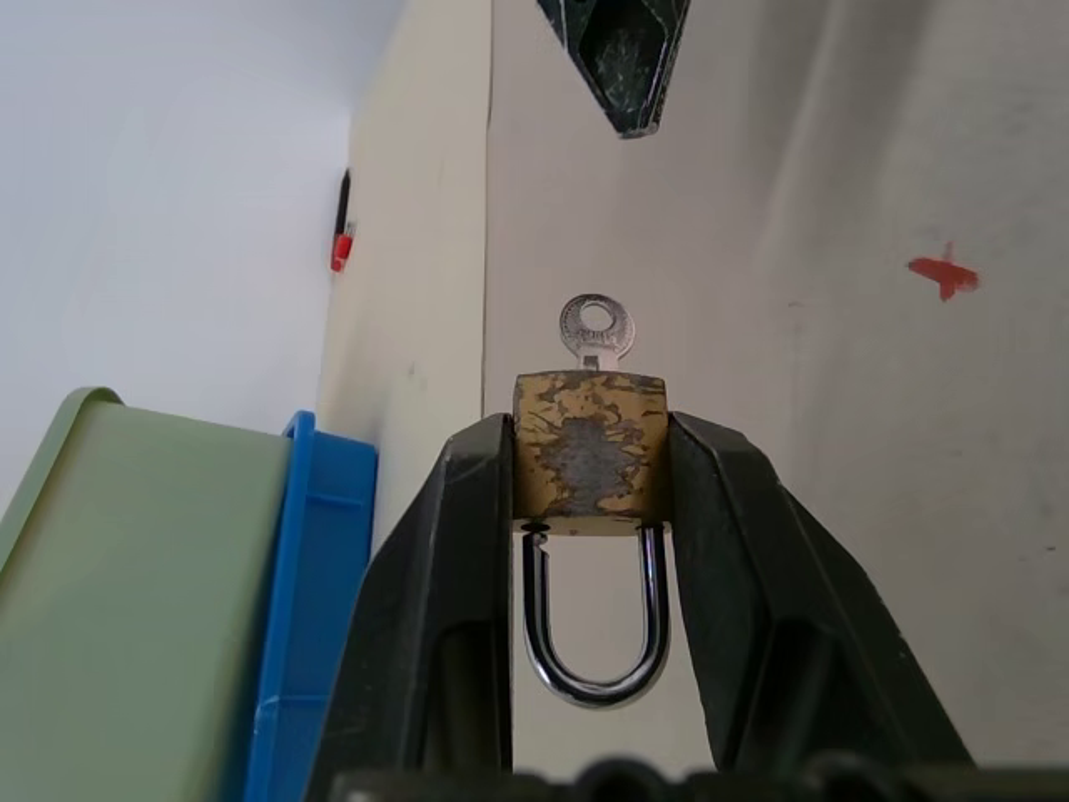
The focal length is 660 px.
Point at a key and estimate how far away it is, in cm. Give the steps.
Location: (592, 328)
Endpoints: (560, 332), (633, 332)
Apparent span = 633 − 560 = 73 px
Actual span ≈ 1.2 cm
Depth = focal length × actual span ÷ apparent span = 660 × 1.2 ÷ 73 = 10.8 cm
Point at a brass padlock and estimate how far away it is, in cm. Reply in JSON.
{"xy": [588, 463], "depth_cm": 9.2}
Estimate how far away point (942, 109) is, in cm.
14.4
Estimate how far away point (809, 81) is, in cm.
18.2
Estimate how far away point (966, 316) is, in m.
0.132
